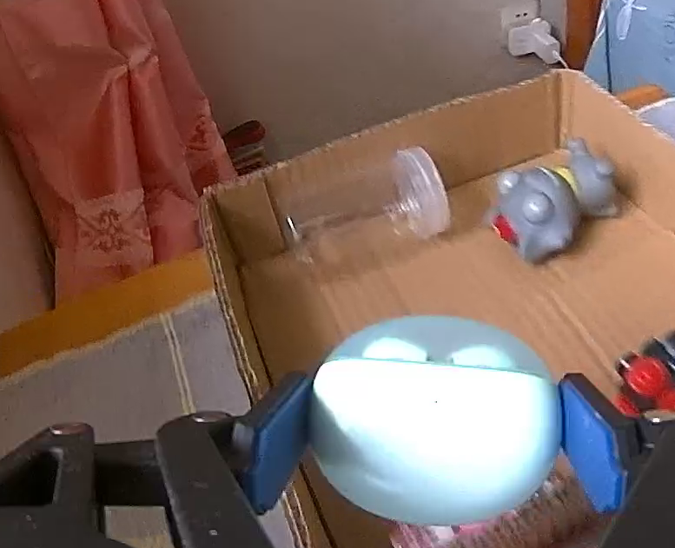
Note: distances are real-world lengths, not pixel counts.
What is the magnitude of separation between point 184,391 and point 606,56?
0.895 meters

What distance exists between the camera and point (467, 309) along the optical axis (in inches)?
13.14

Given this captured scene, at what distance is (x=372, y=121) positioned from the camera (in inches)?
45.34

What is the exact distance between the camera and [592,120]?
0.374 metres

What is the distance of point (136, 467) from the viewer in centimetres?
9.6

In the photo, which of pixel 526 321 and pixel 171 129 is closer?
pixel 526 321

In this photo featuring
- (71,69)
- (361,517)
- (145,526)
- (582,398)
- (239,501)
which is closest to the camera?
(239,501)

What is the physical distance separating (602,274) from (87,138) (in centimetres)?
56.7

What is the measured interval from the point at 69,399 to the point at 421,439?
0.962 feet

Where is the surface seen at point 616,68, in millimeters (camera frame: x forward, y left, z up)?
(931, -441, 330)

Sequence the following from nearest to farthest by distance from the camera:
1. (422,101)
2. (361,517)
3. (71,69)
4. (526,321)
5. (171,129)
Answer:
(361,517) < (526,321) < (71,69) < (171,129) < (422,101)

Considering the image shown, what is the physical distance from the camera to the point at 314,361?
12.94 inches

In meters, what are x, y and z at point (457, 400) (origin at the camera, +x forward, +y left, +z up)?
(0.125, -0.023, -0.025)

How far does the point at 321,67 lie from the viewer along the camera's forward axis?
1.054 meters

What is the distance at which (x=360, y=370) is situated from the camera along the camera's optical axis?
13.4 centimetres

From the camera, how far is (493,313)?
329 millimetres

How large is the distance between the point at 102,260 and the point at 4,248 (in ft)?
0.386

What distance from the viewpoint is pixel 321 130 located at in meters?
1.130

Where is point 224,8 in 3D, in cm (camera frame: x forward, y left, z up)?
(93.7, 18.6, 40.5)

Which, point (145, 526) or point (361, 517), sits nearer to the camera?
point (361, 517)

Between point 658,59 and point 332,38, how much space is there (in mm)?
525

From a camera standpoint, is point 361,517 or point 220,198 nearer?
point 361,517

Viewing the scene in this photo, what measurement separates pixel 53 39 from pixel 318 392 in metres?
0.593
